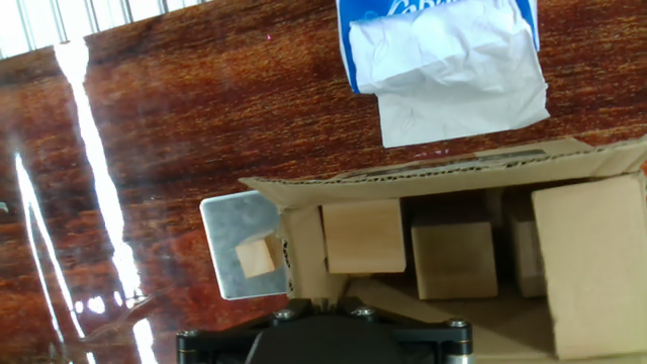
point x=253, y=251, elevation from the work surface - 0.049 m.
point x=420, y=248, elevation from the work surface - 0.064 m.
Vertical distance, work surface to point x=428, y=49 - 0.052 m.
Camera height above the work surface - 0.418 m.
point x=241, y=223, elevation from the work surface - 0.017 m.
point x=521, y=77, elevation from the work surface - 0.032 m.
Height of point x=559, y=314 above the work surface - 0.150 m.
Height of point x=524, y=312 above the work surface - 0.086 m.
